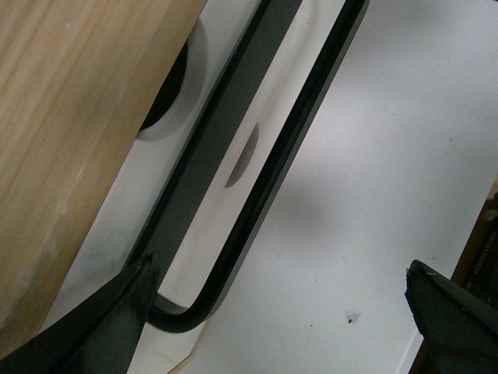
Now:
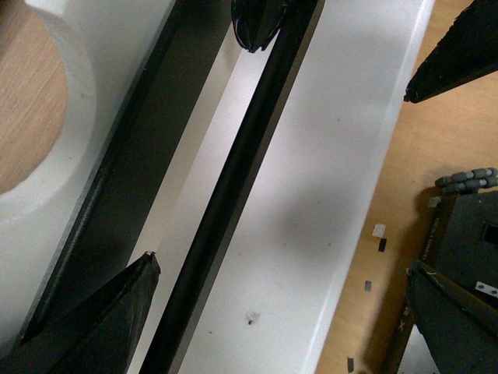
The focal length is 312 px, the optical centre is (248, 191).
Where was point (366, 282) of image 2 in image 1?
hidden
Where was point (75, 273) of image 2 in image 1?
moved
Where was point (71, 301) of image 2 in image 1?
on the gripper
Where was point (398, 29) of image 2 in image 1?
out of view
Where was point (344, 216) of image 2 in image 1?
[450, 233]
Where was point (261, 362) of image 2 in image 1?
[359, 358]
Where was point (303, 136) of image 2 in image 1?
[412, 153]
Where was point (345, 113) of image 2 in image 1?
[457, 134]
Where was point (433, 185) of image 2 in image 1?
[493, 198]
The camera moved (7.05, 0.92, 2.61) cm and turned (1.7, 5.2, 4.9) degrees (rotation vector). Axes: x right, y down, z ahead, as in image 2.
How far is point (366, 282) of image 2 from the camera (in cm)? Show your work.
Match in image 1: hidden, so can't triangulate
Depth ≈ 88.5 cm
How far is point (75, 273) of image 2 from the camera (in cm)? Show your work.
Match in image 1: it moved, so can't triangulate
Depth ≈ 8.3 cm
